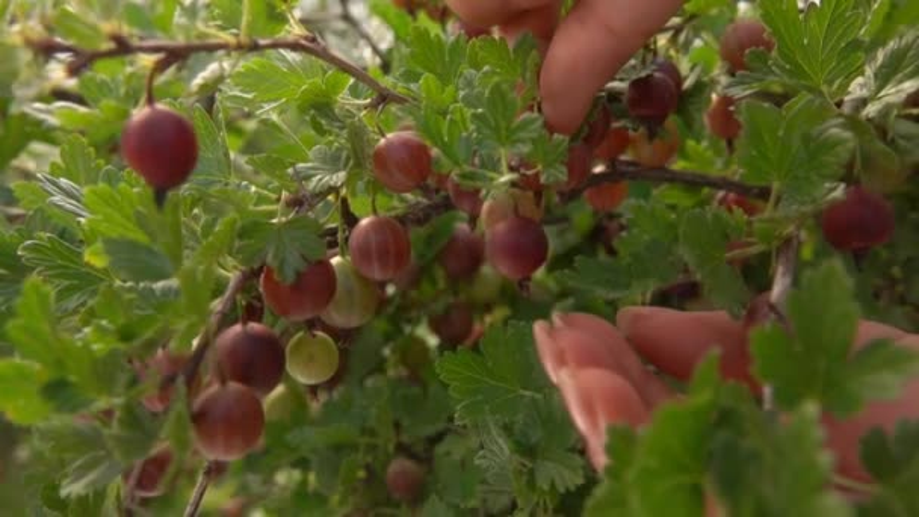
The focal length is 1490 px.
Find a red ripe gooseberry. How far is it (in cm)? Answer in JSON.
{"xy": [160, 147], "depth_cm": 32.4}
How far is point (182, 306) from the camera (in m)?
0.32
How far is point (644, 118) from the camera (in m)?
0.41
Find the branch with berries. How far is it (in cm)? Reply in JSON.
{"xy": [210, 47], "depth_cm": 33.8}
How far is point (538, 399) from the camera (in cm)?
38.5
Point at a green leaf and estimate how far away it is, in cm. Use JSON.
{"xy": [785, 150], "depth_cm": 36.3}
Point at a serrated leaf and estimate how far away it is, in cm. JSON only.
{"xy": [827, 349], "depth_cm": 29.2}
